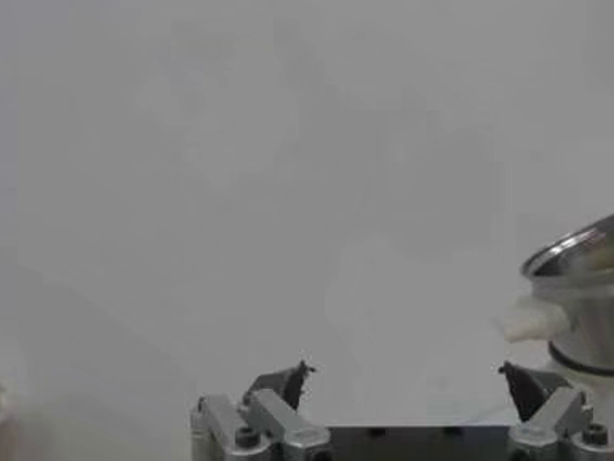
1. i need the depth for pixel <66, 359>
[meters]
Roughly 0.682m
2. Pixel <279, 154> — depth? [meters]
Roughly 0.688m
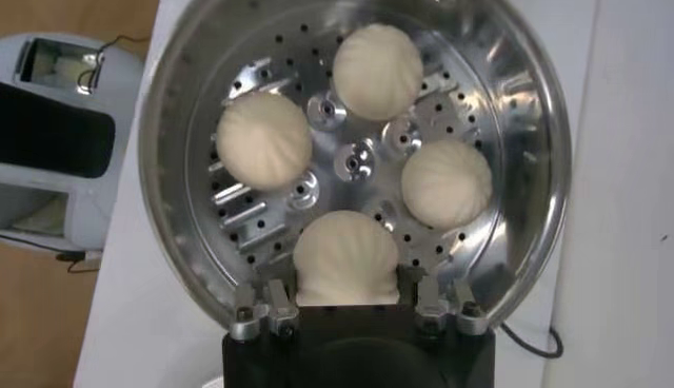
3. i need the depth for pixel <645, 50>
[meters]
Roughly 0.494m
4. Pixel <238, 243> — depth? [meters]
Roughly 0.290m
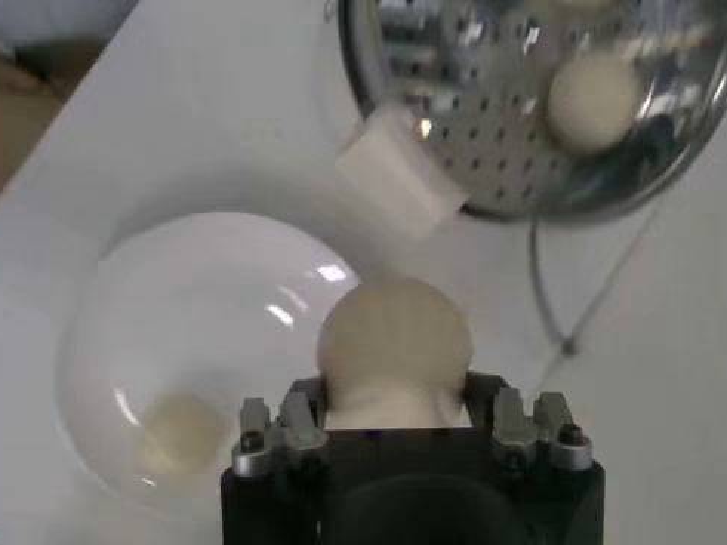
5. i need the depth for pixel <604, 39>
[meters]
Roughly 0.399m
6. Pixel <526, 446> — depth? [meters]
Roughly 0.147m
